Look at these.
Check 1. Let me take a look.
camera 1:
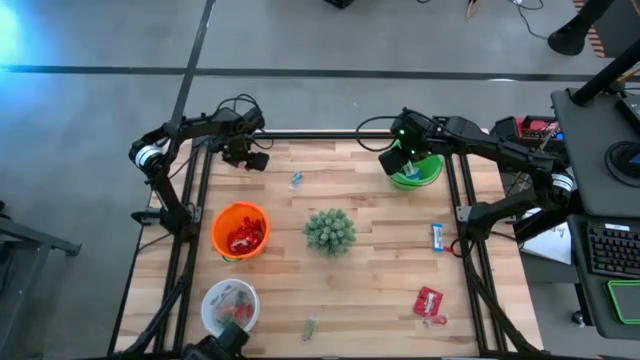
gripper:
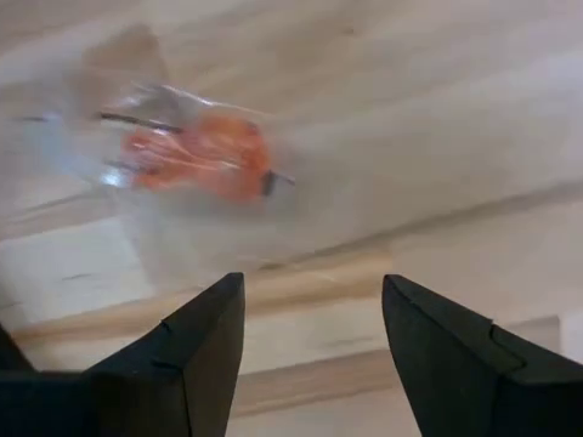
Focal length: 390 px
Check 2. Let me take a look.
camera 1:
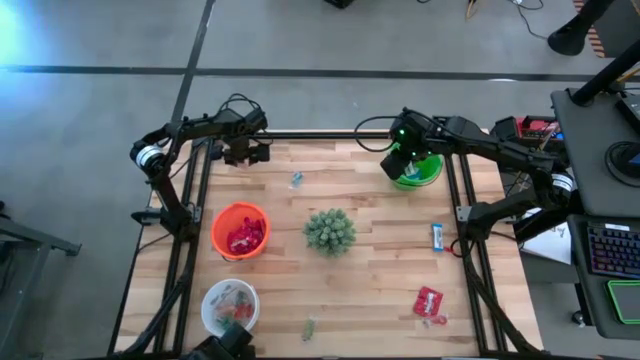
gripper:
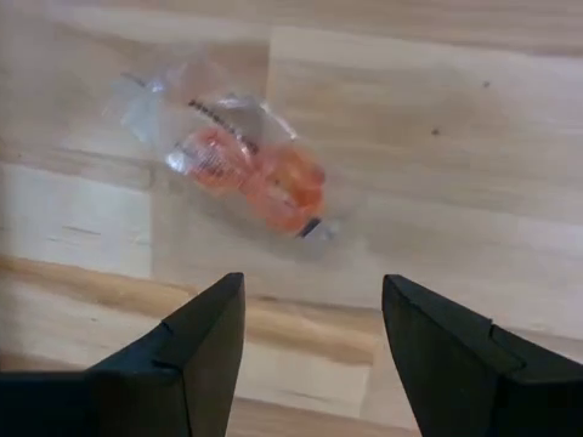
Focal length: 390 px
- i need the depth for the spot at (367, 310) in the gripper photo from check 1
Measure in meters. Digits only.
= 0.140
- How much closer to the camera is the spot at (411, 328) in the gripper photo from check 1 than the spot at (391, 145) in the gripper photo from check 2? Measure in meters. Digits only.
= 0.028
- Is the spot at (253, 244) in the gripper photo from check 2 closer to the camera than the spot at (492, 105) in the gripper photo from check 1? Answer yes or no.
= no
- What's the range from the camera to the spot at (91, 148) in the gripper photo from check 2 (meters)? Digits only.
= 0.126
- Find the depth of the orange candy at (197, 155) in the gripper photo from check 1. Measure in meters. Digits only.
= 0.116
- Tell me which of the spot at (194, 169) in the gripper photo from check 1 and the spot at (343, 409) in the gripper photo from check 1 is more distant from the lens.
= spot at (343, 409) in the gripper photo from check 1
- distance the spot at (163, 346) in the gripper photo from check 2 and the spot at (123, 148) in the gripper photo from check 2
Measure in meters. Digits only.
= 0.082
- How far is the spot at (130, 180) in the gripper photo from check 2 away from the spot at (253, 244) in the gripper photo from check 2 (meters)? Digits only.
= 0.046
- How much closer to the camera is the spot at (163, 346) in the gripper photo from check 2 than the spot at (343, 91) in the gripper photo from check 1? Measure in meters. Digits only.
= 0.045
